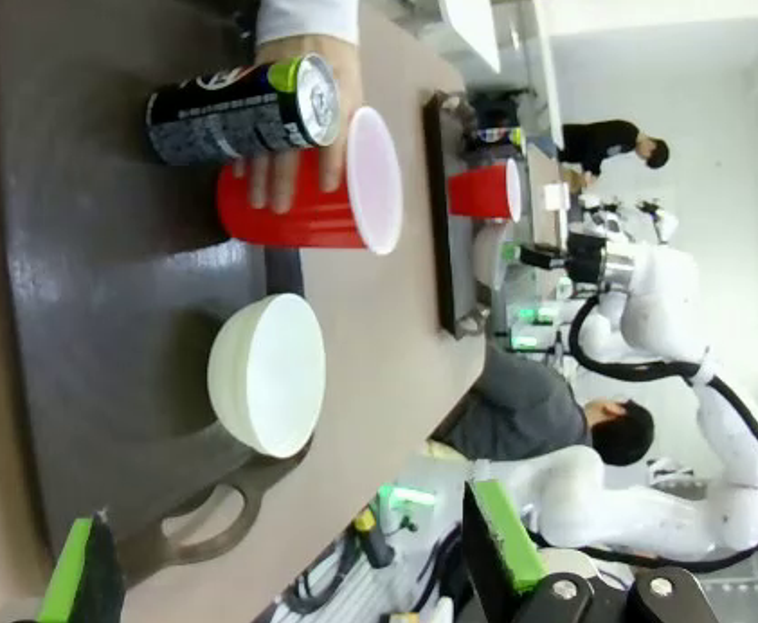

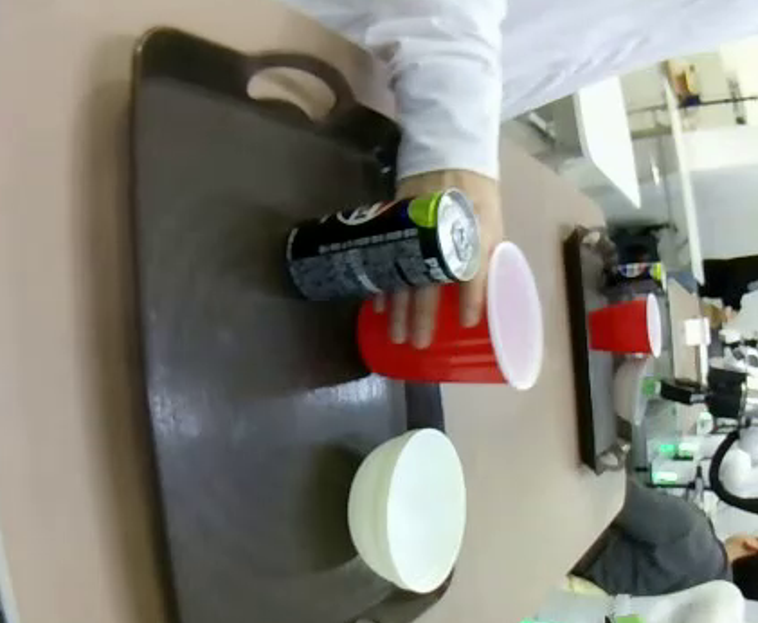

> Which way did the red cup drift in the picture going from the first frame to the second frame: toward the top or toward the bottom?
toward the bottom
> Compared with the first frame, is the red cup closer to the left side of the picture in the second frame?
no
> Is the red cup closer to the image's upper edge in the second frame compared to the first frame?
no
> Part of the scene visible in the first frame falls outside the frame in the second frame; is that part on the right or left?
right
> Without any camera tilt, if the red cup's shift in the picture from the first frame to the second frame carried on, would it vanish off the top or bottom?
bottom
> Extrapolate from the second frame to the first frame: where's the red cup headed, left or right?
left
